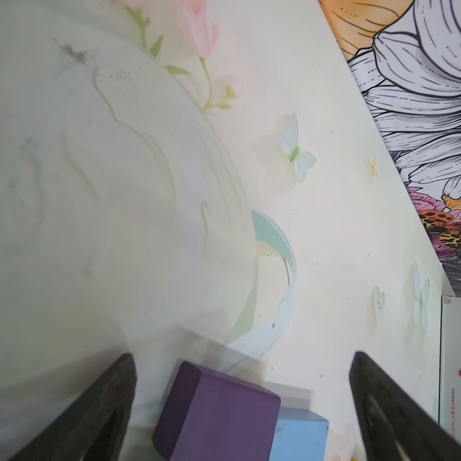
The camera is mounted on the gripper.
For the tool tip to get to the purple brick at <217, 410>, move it 1.2 cm to the left, 2.6 cm down and 0.1 cm forward.
